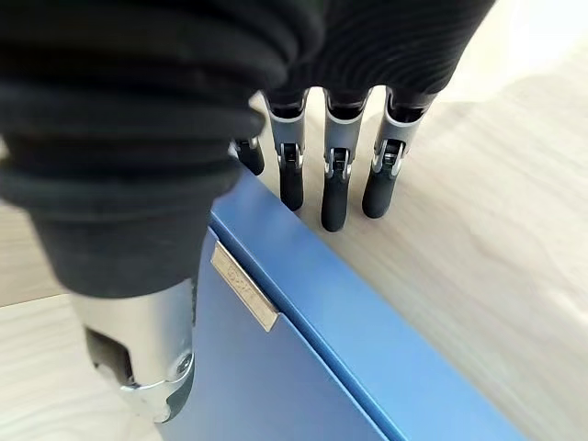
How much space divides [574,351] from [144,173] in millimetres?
184

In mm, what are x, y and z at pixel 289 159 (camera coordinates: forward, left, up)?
(148, -6, 38)

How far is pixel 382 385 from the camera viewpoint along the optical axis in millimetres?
92

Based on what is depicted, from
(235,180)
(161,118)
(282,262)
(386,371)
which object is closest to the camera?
(161,118)

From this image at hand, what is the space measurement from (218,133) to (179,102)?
0.035 feet

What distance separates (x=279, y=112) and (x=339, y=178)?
4.4cm

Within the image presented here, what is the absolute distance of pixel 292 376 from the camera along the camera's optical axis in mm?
110

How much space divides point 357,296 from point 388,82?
0.079 m

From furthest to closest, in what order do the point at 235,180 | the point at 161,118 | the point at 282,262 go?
the point at 282,262 > the point at 235,180 > the point at 161,118

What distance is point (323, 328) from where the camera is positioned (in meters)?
0.103

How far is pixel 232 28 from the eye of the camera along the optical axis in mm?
46

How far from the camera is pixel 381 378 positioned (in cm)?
9.4

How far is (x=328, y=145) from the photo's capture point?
5.26 inches

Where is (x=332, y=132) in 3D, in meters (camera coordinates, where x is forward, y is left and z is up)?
(0.127, -0.023, 0.044)

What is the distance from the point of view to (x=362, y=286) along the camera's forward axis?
0.126m

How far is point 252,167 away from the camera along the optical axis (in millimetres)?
161

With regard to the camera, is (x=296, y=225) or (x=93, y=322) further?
(x=296, y=225)

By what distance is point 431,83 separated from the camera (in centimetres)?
7.9

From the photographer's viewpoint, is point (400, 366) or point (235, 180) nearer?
point (235, 180)

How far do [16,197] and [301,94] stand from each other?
0.104 m

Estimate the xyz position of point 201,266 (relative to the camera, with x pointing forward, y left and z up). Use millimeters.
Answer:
(136, 36, -15)

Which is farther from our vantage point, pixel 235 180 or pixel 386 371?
pixel 386 371
